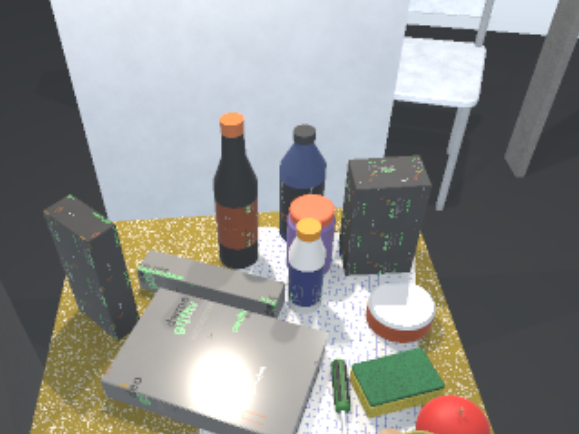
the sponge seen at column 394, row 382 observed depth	69cm
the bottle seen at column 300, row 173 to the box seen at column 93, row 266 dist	31cm
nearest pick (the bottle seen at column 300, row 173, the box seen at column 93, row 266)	the box
